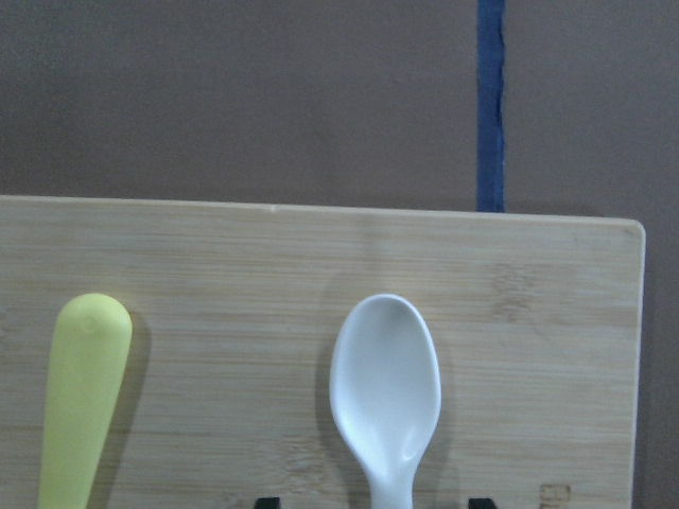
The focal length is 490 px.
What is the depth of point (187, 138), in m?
0.170
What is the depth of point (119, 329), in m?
0.147
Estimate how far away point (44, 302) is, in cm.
15.4
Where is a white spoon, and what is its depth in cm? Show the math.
Location: (385, 379)
Opposite edges: (330, 401), (440, 401)
Apparent span = 440 - 330 = 110 px
Actual span: about 3.3 cm
Depth = focal length * actual span / apparent span = 490 * 3.3 / 110 = 14.7 cm
